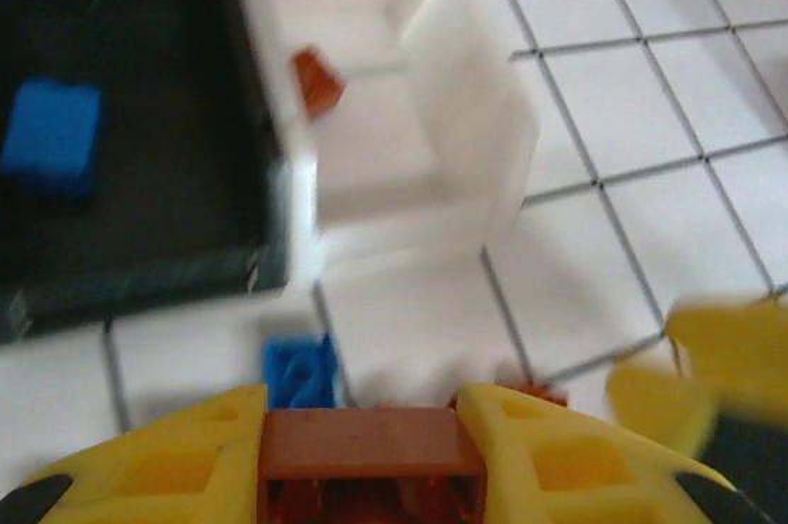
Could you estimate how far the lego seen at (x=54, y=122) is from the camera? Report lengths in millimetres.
Depth: 242 millimeters.
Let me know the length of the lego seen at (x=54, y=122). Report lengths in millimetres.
It's about 48 millimeters long.
